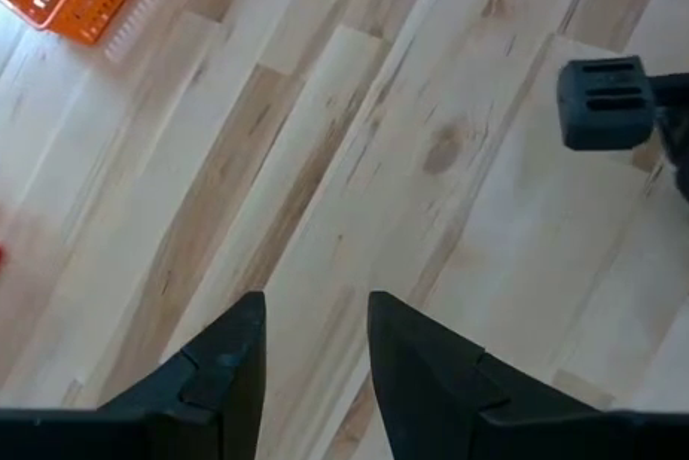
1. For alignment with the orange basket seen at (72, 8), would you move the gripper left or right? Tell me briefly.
That's left.
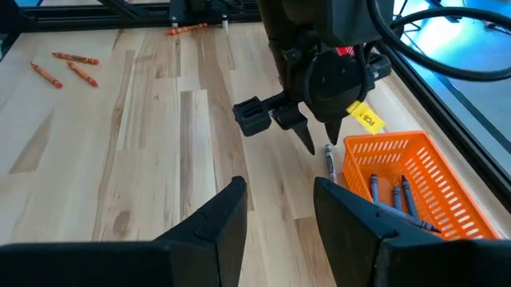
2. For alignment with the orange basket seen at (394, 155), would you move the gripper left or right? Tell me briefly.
That's right.
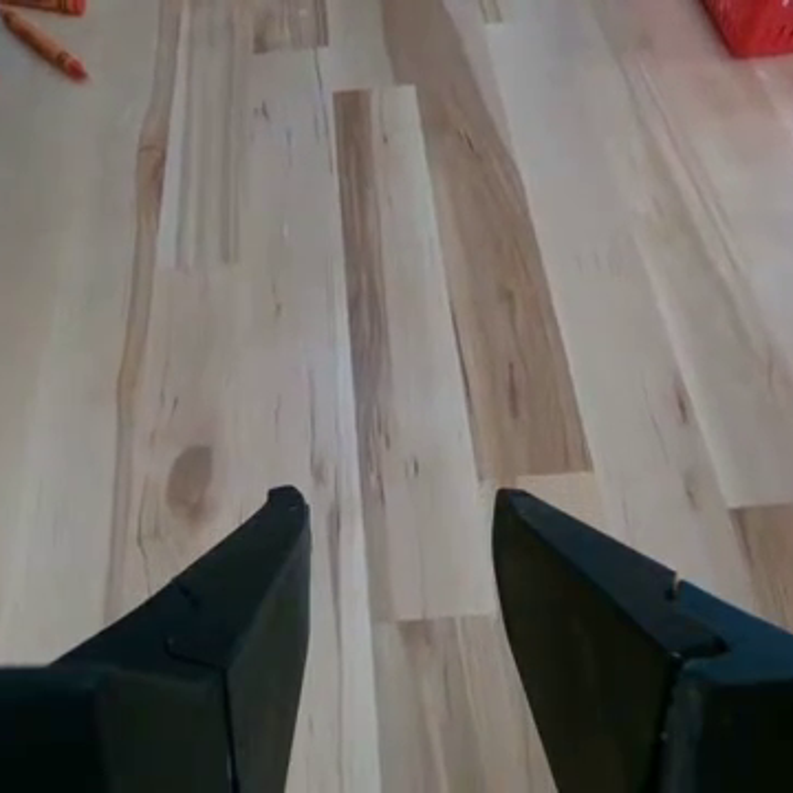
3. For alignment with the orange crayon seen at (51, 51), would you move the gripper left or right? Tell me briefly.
That's left.
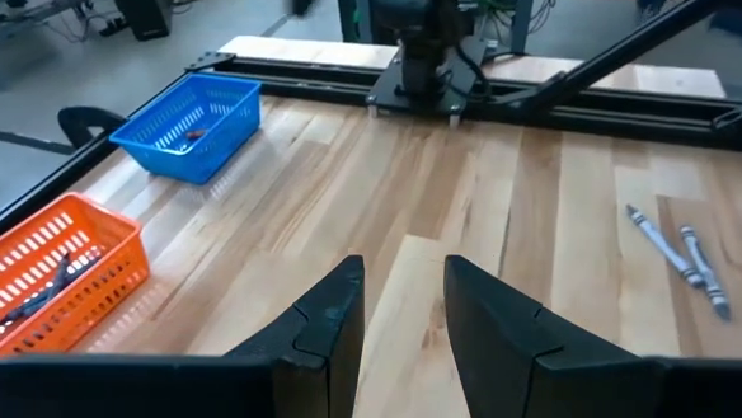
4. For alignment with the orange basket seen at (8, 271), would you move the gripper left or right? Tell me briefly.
That's left.
